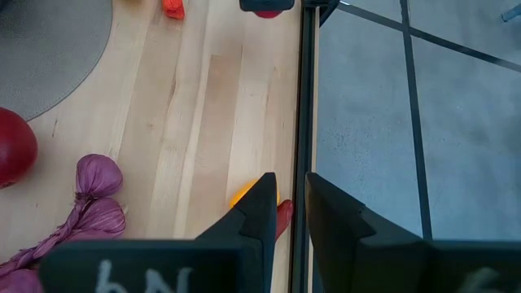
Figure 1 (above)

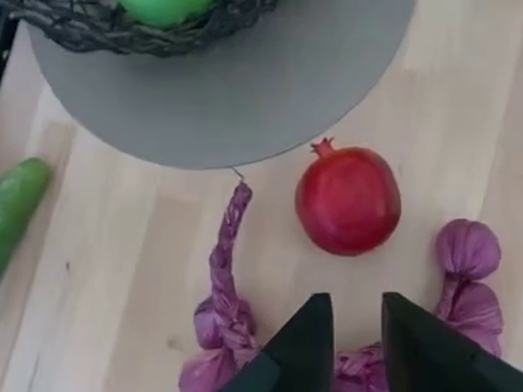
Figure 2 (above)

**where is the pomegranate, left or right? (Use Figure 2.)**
right

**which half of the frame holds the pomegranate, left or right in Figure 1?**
left

